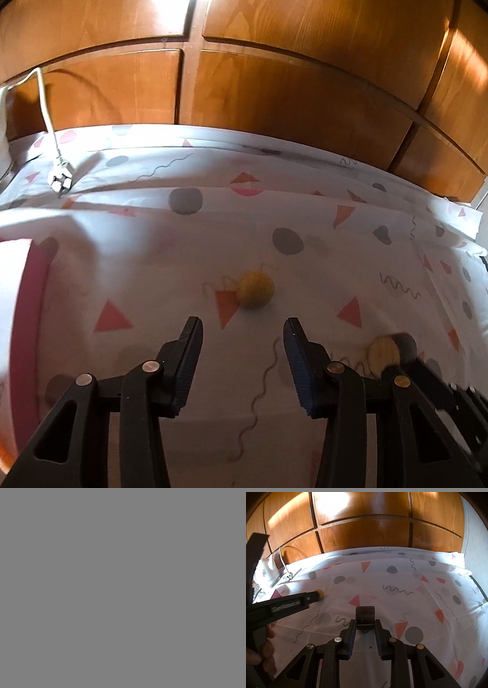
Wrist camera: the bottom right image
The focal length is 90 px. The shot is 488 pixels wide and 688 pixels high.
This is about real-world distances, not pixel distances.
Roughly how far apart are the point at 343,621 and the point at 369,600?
0.06 metres

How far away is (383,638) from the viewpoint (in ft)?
0.27

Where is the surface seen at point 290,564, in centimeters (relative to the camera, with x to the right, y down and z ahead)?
(-38.7, -16.8, 34.4)

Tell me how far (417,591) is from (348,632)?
168 millimetres

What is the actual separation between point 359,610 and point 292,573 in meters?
0.36

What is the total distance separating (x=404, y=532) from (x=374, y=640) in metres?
0.39

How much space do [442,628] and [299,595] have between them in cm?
20.8

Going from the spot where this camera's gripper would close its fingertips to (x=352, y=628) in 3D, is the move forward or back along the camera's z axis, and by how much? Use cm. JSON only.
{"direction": "back", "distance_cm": 3.0}

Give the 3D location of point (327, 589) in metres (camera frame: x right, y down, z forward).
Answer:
(-0.089, -0.019, 0.212)

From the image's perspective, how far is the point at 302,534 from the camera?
10.84 inches

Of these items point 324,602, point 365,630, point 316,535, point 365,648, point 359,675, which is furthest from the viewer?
point 316,535

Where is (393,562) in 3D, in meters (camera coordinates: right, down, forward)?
(0.077, -0.096, 0.233)

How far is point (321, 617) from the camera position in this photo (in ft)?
0.52

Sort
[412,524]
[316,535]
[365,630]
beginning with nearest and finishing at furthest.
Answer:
[365,630] < [412,524] < [316,535]

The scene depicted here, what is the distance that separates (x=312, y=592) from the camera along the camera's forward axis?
0.14 meters

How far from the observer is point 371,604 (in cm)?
16.8

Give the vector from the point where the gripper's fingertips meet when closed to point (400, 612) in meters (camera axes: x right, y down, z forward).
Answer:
(0.059, -0.010, 0.020)

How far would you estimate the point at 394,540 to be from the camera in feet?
1.03

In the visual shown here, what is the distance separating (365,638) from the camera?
0.410 feet

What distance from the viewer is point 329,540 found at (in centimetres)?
32.1

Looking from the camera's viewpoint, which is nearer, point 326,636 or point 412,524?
point 326,636

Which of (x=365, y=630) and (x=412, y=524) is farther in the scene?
(x=412, y=524)

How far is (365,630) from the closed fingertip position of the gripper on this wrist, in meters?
0.01

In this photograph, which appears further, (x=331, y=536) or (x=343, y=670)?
(x=331, y=536)

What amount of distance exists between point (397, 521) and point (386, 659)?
1.347 ft

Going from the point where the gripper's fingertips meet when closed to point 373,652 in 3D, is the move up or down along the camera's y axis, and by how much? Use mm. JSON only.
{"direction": "down", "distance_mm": 37}

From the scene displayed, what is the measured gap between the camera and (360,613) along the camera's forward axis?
0.12m
